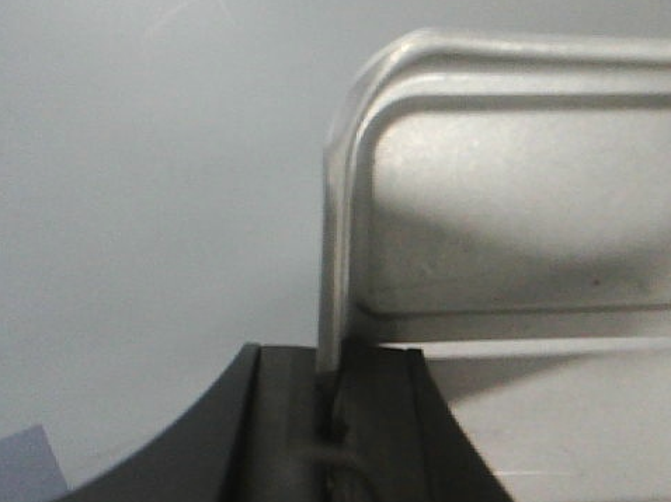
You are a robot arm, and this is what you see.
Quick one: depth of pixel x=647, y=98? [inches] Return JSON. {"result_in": 5.1}
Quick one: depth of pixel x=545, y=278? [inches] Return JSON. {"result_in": 5.6}
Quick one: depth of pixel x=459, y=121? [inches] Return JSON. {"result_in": 5.0}
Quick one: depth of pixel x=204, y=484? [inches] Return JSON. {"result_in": 2.9}
